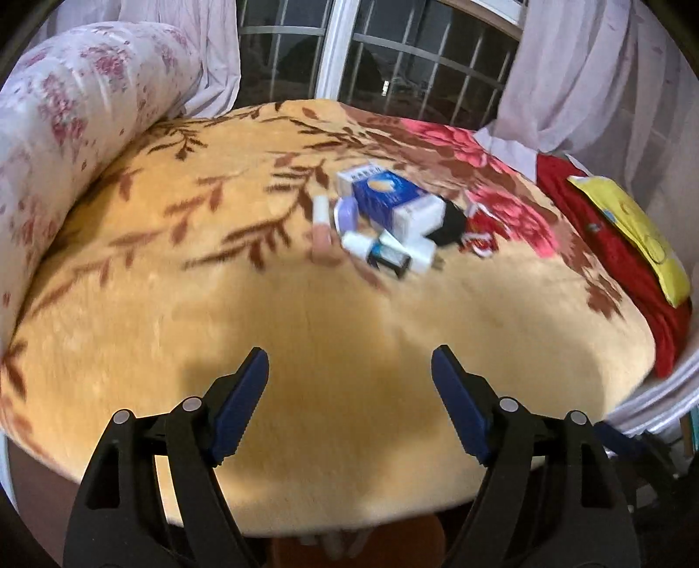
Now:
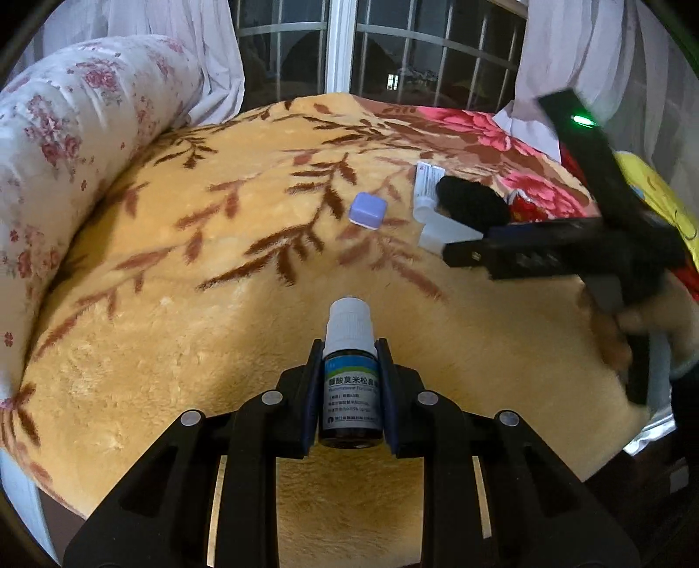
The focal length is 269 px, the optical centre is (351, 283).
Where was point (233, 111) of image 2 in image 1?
[226, 107]
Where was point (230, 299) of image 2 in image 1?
[208, 280]
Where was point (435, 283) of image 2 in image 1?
[383, 279]
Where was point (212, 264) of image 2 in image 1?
[194, 248]
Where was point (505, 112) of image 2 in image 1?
[486, 130]
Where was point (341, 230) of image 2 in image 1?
[309, 228]
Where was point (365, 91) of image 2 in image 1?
[354, 97]
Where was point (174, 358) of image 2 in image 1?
[157, 322]
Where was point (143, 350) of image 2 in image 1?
[130, 314]
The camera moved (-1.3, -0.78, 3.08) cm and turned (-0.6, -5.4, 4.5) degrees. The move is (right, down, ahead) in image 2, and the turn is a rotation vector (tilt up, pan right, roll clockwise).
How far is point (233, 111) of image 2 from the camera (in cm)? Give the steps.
Same point in image 1: (226, 107)
Lens distortion: too large to triangulate
Depth ≈ 44.4 cm
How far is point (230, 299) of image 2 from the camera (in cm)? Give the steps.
Same point in image 1: (208, 280)
Lens distortion: too large to triangulate
Depth ≈ 15.5 cm
